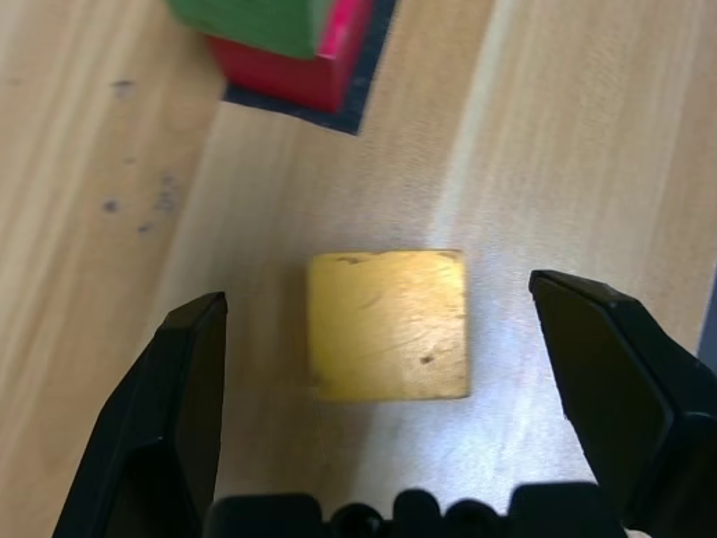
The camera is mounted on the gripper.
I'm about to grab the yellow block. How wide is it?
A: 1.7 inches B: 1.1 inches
A
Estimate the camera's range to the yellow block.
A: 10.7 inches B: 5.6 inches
B
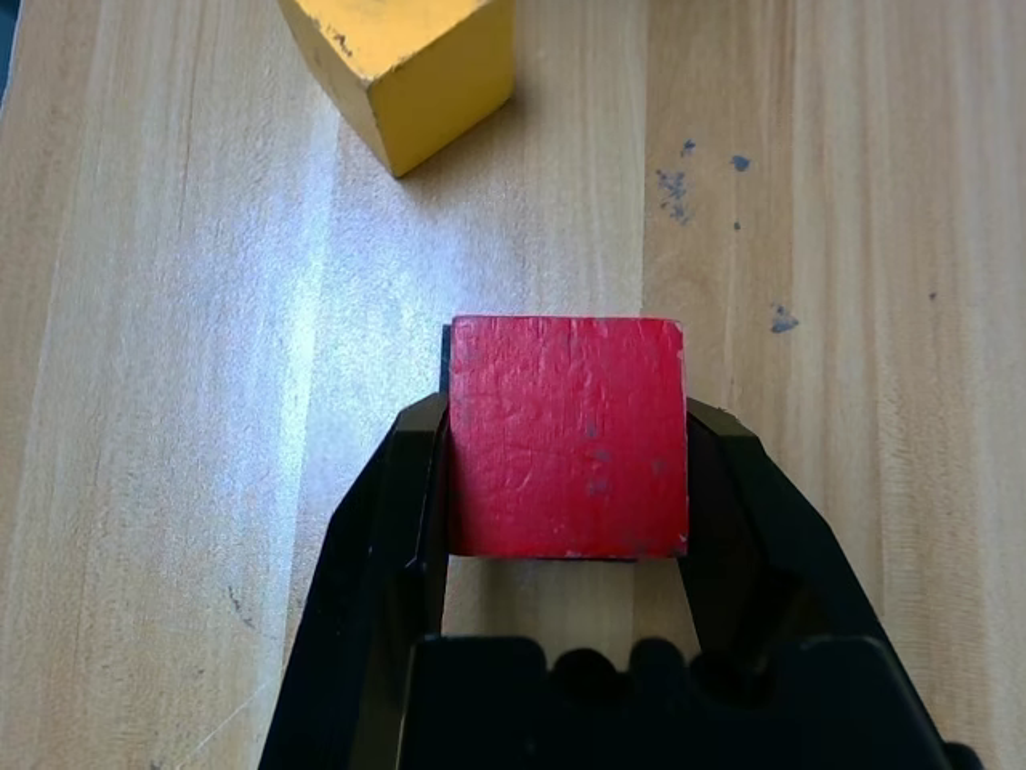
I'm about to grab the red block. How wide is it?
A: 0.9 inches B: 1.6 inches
B
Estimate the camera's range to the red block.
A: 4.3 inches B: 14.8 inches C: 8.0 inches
A
